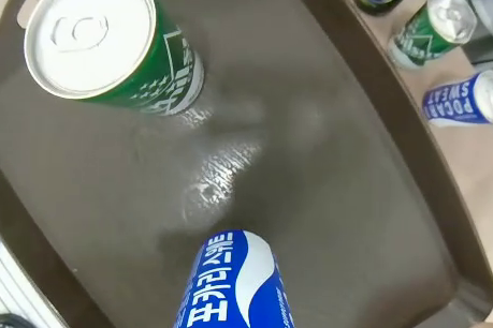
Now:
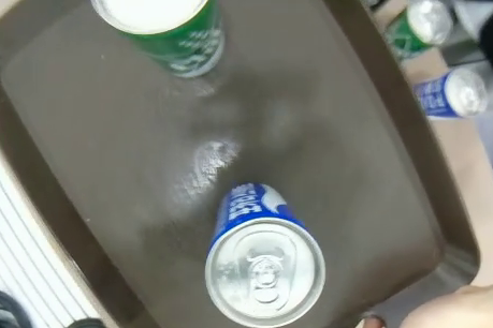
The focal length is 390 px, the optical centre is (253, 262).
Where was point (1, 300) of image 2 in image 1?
[18, 325]
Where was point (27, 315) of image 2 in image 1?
out of view
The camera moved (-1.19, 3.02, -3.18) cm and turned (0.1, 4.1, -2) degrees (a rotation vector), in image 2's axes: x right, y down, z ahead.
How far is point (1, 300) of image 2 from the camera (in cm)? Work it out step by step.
Same point in image 1: (18, 325)
Lens distortion: too large to triangulate
Depth: about 64.9 cm
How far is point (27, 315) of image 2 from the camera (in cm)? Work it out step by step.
Same point in image 1: out of view, so can't triangulate
Depth: about 67.5 cm
